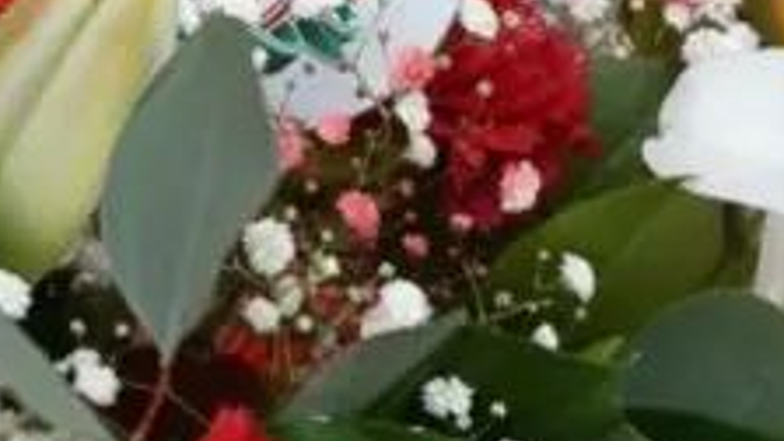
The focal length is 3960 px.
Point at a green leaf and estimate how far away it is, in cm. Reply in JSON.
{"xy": [187, 180], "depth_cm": 52.1}
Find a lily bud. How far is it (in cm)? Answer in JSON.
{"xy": [57, 96], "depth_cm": 55.1}
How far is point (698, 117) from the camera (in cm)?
57.4
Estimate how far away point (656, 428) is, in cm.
57.2
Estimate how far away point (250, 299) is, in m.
0.560
